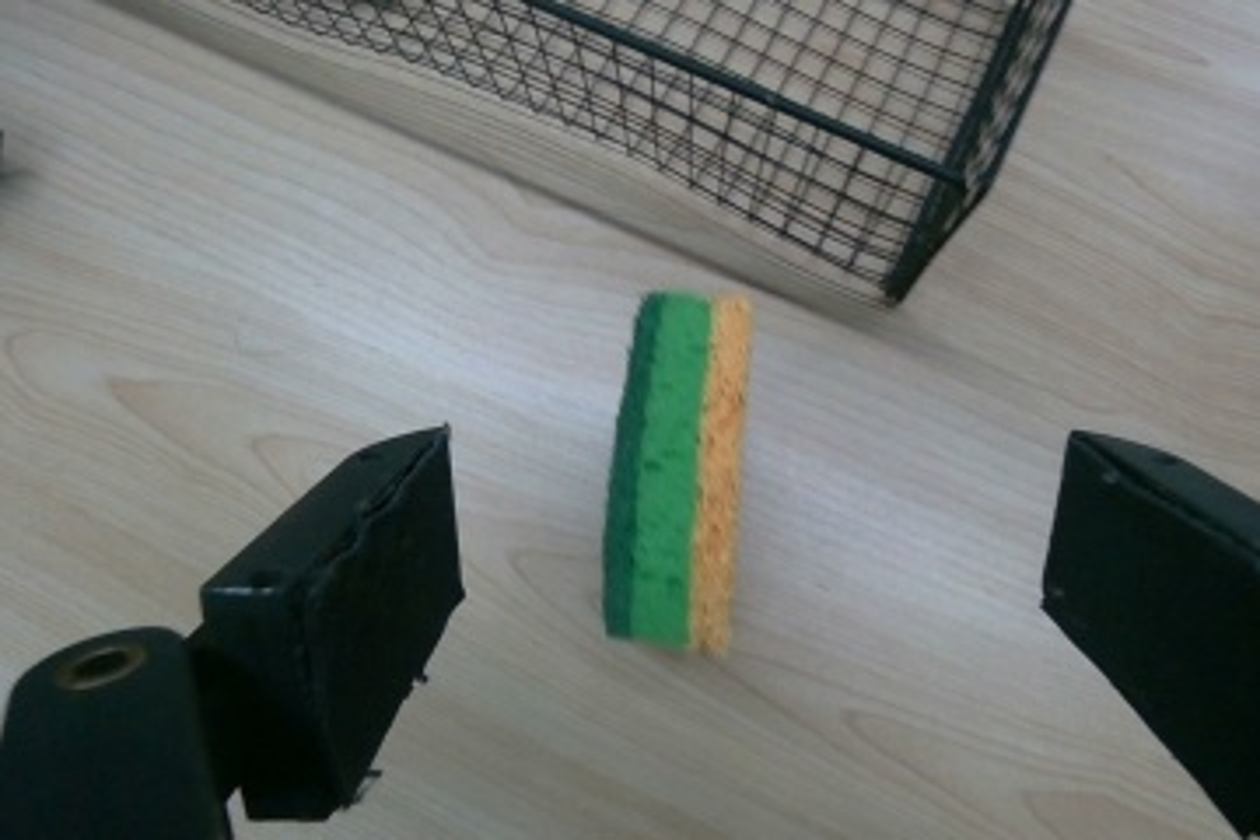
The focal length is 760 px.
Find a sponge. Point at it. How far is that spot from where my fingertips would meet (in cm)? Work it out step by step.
Where the fingertips would meet: pixel (744, 463), depth ≈ 11.2 cm
Sponge: pixel (684, 407), depth ≈ 15.8 cm
Forward = object depth − fingertip depth = 15.8 − 11.2 = 4.6 cm
Right of the fingertips ≈ -0.9 cm
Down from the fingertips ≈ -0.9 cm
Straight-line distance = √(forward² + right² + down²) = √(4.6² + (-0.9)² + (-0.9)²) = 4.8 cm
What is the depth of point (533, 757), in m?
0.233
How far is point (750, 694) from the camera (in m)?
0.238
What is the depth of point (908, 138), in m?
0.284
